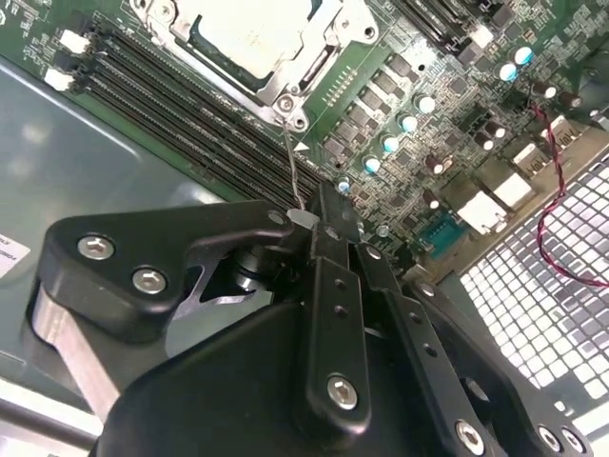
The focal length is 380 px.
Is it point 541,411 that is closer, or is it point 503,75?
point 541,411

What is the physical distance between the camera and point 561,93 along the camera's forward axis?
19.6 centimetres

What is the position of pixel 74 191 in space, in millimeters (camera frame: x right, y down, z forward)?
(-135, -20, 220)

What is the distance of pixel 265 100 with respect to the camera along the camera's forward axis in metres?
0.194

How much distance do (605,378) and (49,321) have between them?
166mm

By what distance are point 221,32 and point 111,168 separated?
9.7cm

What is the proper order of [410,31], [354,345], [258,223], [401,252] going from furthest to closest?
[401,252] > [410,31] > [258,223] > [354,345]

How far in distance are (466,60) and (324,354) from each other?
16.1 centimetres

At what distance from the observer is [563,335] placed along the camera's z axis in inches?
5.77

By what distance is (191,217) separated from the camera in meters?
0.096

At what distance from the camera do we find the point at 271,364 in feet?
0.237

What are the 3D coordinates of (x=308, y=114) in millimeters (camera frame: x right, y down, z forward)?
(3, -60, 204)

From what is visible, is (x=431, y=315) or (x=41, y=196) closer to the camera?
(x=431, y=315)

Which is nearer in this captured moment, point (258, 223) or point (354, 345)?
point (354, 345)

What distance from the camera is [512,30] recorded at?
183 millimetres

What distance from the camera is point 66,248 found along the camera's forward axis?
6.9 centimetres

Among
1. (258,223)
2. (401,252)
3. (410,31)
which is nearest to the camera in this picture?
(258,223)

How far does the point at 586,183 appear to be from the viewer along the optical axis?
0.175m

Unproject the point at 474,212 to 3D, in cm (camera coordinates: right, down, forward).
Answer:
(9.1, -0.7, 20.0)

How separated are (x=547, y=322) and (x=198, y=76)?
0.649 ft

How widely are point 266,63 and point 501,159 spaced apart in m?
0.136

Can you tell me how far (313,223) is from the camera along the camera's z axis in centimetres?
13.6

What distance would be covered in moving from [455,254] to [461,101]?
0.283 feet
